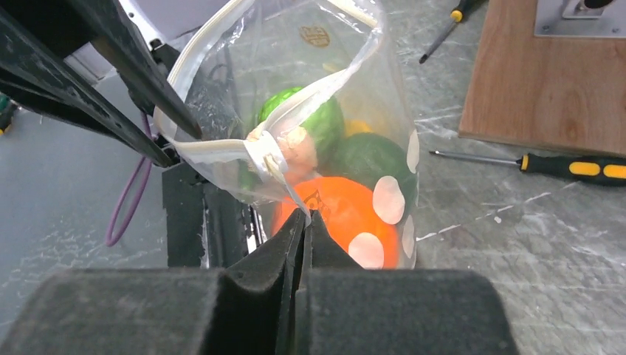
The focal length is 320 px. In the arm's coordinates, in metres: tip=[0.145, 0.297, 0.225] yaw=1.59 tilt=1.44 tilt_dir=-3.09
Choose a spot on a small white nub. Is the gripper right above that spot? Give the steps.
Small white nub: at (266, 158)
Where the gripper would land: (365, 305)
Error right in the image ≈ -0.009 m
Error up in the image ≈ 0.013 m
Image right, in the arm's axes = (cos(yaw), sin(yaw)) = (cos(1.59), sin(1.59)) = (-0.019, 1.000)
Image up, in the arm's axes = (-sin(yaw), cos(yaw)) = (-1.000, -0.019)
Move = error right × image right + error up × image up = -0.009 × (-0.019, 1.000) + 0.013 × (-1.000, -0.019) = (-0.013, -0.009) m
New position = tip + move = (0.145, 0.297) + (-0.013, -0.009) = (0.132, 0.288) m
Length of the move = √((-0.013)² + (-0.009)²) = 0.016 m
Lined up (within 0.02 m)? 0.016 < 0.02, so yes
